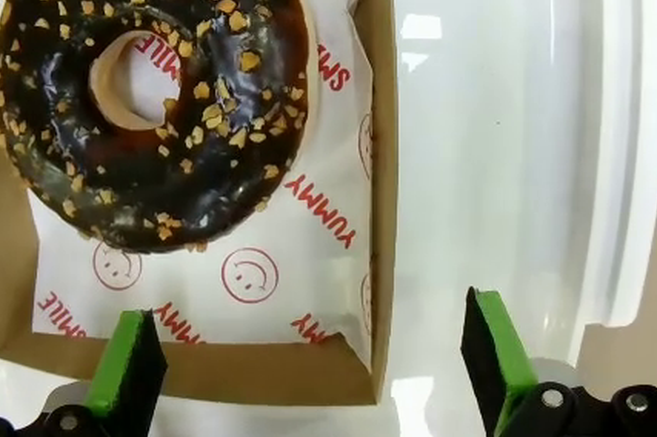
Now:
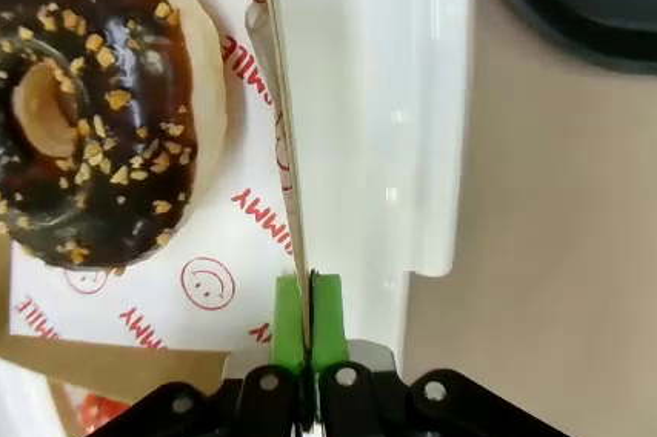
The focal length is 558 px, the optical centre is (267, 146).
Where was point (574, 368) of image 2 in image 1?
out of view
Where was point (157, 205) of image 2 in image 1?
moved
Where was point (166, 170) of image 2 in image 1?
moved
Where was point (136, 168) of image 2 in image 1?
moved
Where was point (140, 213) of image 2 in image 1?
moved
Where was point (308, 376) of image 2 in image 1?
on the gripper
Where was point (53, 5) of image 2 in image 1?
moved
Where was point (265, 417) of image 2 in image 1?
on the gripper
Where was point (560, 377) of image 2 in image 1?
out of view
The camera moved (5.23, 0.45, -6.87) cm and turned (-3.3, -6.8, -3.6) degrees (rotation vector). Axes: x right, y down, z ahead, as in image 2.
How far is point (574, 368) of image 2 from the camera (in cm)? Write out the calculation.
Same point in image 1: out of view, so can't triangulate
Depth ≈ 21.2 cm
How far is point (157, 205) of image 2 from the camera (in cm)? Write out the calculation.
Same point in image 1: it moved, so can't triangulate
Depth ≈ 12.6 cm
